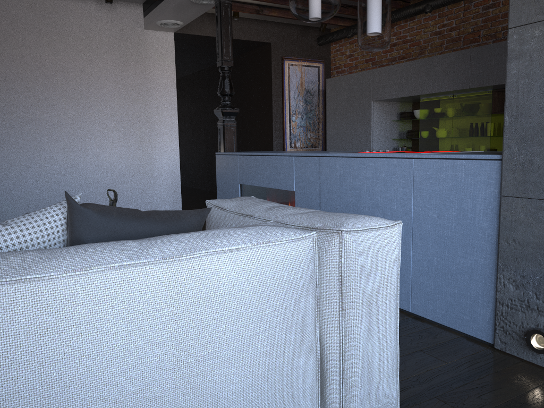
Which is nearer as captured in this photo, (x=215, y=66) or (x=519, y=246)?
(x=519, y=246)

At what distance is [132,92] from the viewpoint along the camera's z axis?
6.10 meters

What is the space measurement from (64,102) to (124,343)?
5.35 metres

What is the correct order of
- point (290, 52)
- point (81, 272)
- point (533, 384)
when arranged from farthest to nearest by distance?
point (290, 52) → point (533, 384) → point (81, 272)

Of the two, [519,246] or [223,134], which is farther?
[223,134]

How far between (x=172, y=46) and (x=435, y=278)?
517 centimetres

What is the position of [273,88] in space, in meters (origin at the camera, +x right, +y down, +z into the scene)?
(0.03, -1.80, 7.14)

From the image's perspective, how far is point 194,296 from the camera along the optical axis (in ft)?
3.83

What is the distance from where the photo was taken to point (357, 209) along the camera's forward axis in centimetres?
278

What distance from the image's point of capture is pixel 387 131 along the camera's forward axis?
605 cm

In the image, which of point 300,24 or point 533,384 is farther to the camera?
point 300,24

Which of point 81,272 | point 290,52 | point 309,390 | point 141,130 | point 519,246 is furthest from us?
point 290,52

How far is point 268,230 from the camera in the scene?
137 centimetres

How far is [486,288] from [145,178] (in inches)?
198

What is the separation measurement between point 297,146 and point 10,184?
400cm

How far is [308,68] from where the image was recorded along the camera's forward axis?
7361 millimetres

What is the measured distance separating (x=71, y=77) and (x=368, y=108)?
12.0ft

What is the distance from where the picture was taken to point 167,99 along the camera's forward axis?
633 centimetres

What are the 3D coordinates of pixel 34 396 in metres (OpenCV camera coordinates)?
(-0.50, 0.40, 0.98)

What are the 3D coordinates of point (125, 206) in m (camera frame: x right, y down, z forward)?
(-1.93, 0.00, 6.20)

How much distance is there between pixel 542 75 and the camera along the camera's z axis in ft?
5.82

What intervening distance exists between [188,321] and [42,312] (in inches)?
12.9

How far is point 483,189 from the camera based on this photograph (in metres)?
2.05
